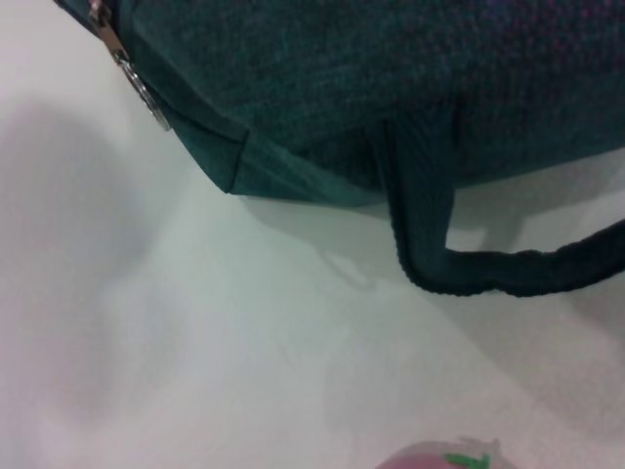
Looking at this photo, is the point at (40, 274) or the point at (537, 442) farther from where the picture was taken? Answer: the point at (40, 274)
Estimate the distance from the camera to the point at (544, 190). Use centimeters. Answer: roughly 24 centimetres
I'd like to know the distance between the point at (51, 263) and the point at (254, 313). Use centimeters. Answer: roughly 11 centimetres
